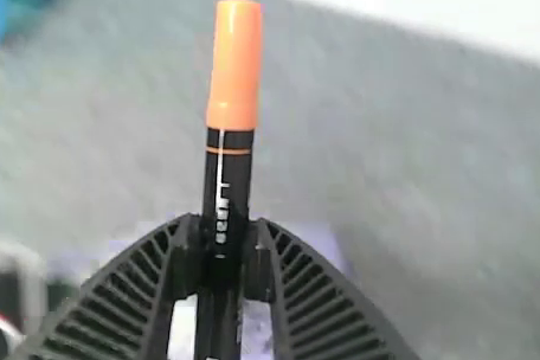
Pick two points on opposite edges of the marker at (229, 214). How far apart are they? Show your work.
Real span ≈ 1.1 cm
Endpoints: (203, 213), (248, 216)
Span in pixels = √((248 - 203)² + (216 - 213)²) = 45 px
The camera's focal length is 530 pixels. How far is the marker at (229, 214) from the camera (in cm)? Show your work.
Distance from the camera = focal length · real span / span in pixels = 530 · 1.1 / 45 = 13.0 cm
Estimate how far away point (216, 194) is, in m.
0.13
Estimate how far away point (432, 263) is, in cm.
38.3
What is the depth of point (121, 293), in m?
0.10
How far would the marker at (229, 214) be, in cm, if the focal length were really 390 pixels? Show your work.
Distance from the camera = focal length · real span / span in pixels = 390 · 1.1 / 45 = 9.5 cm
